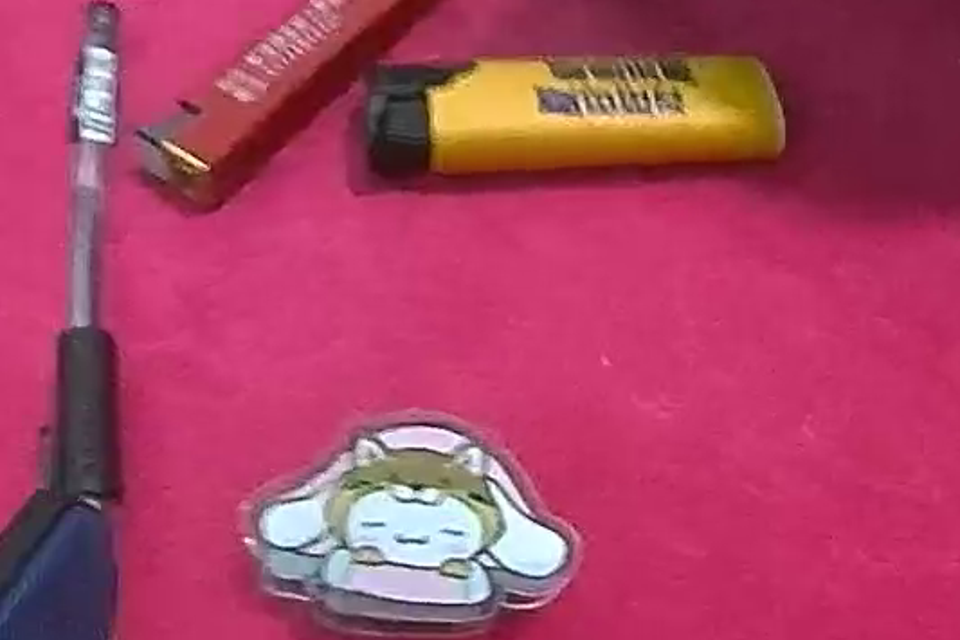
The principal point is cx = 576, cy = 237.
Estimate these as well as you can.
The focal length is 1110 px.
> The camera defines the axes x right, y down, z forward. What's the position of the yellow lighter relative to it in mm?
(-16, -18, 199)
